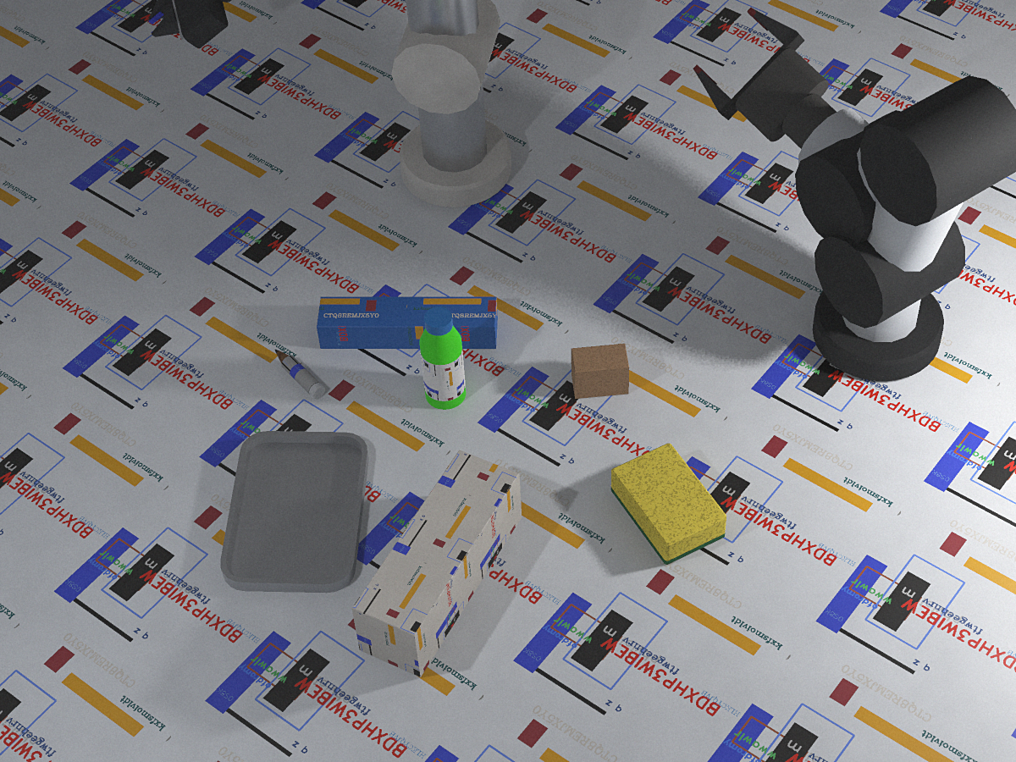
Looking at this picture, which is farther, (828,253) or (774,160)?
(774,160)

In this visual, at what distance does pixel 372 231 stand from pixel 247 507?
42.7cm

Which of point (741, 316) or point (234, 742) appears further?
point (741, 316)

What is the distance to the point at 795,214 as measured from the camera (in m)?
2.21

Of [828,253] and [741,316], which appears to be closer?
[828,253]

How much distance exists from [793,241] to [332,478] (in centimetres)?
63.1

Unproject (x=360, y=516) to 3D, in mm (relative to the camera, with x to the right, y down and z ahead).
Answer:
(-156, 144, 1934)

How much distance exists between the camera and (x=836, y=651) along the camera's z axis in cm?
182.0

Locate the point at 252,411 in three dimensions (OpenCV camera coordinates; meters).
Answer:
(-0.286, 0.034, 2.046)

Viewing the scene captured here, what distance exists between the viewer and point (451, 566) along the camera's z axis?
180.8 cm

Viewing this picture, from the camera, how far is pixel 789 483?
1955 mm

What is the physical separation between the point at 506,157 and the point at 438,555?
0.62m

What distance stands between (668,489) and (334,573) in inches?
14.13

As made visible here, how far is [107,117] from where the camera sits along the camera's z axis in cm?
237.2

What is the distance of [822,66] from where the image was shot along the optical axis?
7.822 feet

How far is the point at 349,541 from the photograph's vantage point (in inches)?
75.74

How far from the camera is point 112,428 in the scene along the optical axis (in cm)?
203.7
